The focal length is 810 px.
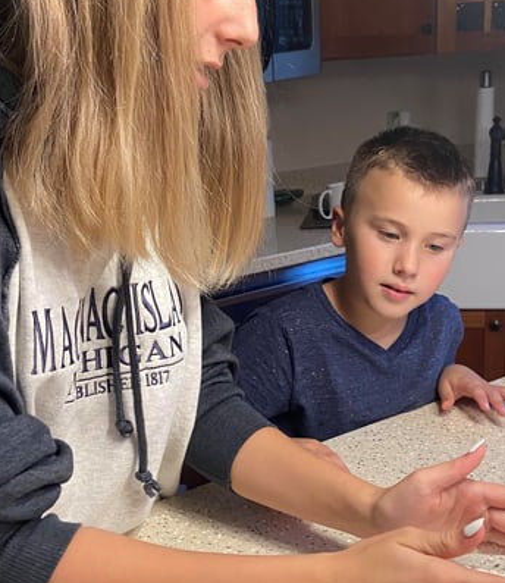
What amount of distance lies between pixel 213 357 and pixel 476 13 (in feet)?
6.14

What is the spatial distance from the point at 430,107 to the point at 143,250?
8.14 feet

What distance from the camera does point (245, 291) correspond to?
1997 millimetres

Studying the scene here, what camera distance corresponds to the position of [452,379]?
1.06 metres

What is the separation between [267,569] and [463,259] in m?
1.64

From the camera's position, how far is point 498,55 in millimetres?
2785

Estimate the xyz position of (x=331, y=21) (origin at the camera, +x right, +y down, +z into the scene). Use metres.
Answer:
(0.24, -0.81, 2.41)

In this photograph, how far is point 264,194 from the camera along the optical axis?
879 mm

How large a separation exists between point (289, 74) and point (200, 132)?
4.98ft

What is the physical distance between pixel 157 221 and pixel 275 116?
2179 millimetres

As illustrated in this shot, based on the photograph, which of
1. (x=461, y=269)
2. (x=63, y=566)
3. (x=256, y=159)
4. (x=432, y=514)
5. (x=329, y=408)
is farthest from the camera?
(x=461, y=269)

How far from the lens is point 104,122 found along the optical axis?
0.59 meters

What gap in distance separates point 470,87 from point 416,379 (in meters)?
1.86

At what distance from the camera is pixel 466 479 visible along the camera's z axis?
71 centimetres

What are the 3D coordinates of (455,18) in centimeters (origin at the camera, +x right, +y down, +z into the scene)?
(60, -81, 235)

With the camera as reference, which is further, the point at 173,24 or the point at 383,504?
the point at 383,504

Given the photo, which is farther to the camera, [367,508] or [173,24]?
[367,508]

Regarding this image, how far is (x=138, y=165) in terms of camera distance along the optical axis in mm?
617

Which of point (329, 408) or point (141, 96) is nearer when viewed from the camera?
point (141, 96)

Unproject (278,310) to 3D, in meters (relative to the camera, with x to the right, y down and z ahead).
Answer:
(0.04, 0.03, 1.34)

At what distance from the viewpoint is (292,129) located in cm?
278

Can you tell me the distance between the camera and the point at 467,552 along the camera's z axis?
2.03 feet

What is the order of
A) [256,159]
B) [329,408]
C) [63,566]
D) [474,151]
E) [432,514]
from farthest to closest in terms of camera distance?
[474,151], [329,408], [256,159], [432,514], [63,566]
